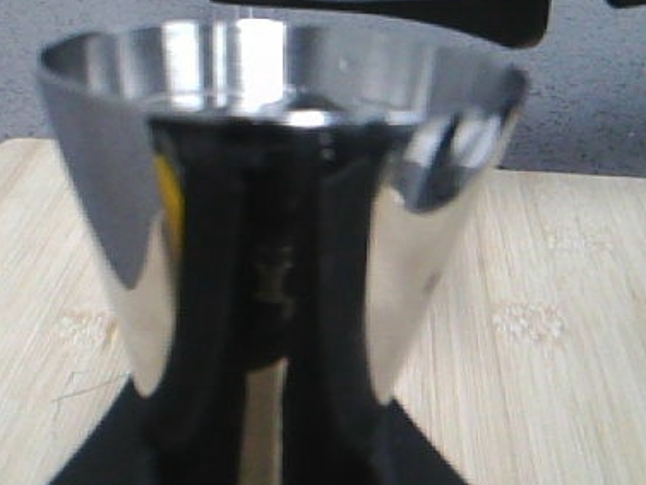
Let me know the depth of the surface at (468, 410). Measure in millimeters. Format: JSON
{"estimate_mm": 215}
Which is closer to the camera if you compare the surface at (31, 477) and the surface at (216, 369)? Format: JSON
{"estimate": "surface at (216, 369)"}
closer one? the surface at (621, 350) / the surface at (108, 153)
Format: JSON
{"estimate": "surface at (108, 153)"}
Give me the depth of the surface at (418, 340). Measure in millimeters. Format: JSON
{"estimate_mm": 234}
